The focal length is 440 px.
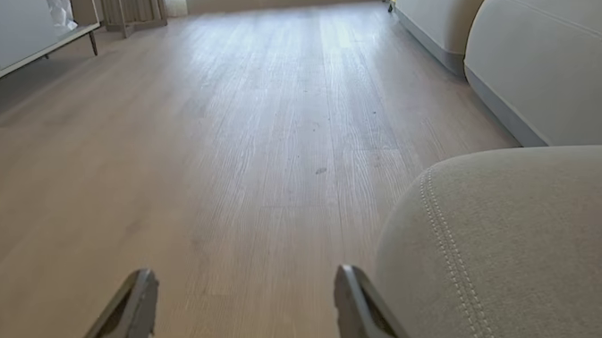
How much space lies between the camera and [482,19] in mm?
1390

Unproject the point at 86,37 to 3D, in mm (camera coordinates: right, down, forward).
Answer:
(-1411, -875, 2836)

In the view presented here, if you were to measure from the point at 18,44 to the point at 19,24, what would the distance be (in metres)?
0.08

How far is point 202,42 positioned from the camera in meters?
2.49

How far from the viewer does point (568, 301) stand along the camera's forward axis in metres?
0.27

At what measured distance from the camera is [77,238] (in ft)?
3.02

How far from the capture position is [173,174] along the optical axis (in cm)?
116.0

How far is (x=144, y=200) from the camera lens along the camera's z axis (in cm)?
105.4

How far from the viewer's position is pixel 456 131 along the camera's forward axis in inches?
52.04

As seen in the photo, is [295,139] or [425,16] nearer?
[295,139]

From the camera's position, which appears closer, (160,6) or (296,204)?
(296,204)

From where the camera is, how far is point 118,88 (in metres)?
1.85

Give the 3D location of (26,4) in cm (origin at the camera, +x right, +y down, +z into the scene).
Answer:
(-111.3, -67.4, 171.8)

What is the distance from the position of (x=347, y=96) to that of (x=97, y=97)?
1.02 metres

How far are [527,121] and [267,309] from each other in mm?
754

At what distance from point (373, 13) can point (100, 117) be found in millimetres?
1872

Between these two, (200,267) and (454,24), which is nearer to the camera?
(200,267)

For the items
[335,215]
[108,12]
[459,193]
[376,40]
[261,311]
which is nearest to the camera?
[459,193]

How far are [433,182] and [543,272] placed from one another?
0.505 ft

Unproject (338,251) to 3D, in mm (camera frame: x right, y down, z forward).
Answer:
(74, 165, 879)

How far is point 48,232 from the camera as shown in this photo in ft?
3.09

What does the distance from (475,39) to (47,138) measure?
4.595 ft

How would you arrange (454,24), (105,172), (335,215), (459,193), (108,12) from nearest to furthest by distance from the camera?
1. (459,193)
2. (335,215)
3. (105,172)
4. (454,24)
5. (108,12)
